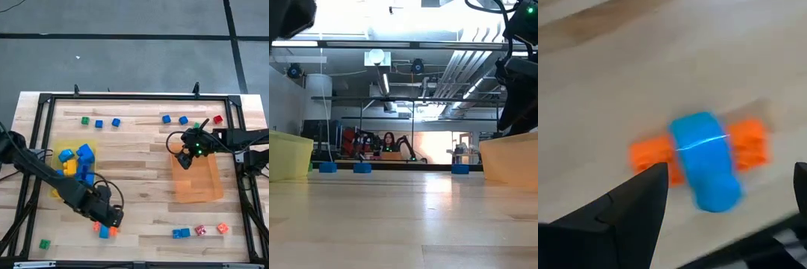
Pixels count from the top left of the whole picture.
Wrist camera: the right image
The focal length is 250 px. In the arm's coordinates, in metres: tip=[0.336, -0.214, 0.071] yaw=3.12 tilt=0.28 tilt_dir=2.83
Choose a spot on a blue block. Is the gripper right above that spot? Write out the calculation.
Blue block: pixel (705, 160)
Going straight down, the gripper lands at: (701, 122)
Gap right in the picture: about -0.002 m
Gap up in the picture: about -0.019 m
Picture right, in the arm's axes = (cos(yaw), sin(yaw)) = (cos(3.12), sin(3.12)) = (-1.000, 0.022)
Picture up, in the arm's axes = (-sin(yaw), cos(yaw)) = (-0.022, -1.000)
Move = gap right * picture right + gap up * picture up = -0.002 * (-1.000, 0.022) + (-0.019) * (-0.022, -1.000) = (0.002, 0.019) m
New position = tip + move = (0.336, -0.214) + (0.002, 0.019) = (0.338, -0.195) m
Distance to move = sqrt(0.002^2 + 0.019^2) = 0.019 m
Lined up (within 0.02 m)? 0.019 < 0.02, so yes
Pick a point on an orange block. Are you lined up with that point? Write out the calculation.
Orange block: pixel (649, 151)
Going straight down, the gripper lands at: (701, 122)
Gap right in the picture: about -0.035 m
Gap up in the picture: about -0.020 m
Picture right, in the arm's axes = (cos(yaw), sin(yaw)) = (cos(3.12), sin(3.12)) = (-1.000, 0.022)
Picture up, in the arm's axes = (-sin(yaw), cos(yaw)) = (-0.022, -1.000)
Move = gap right * picture right + gap up * picture up = -0.035 * (-1.000, 0.022) + (-0.020) * (-0.022, -1.000) = (0.035, 0.019) m
New position = tip + move = (0.336, -0.214) + (0.035, 0.019) = (0.371, -0.195) m
Distance to move = sqrt(0.035^2 + 0.019^2) = 0.040 m
Lined up (within 0.02 m)? 0.040 >= 0.02, so no
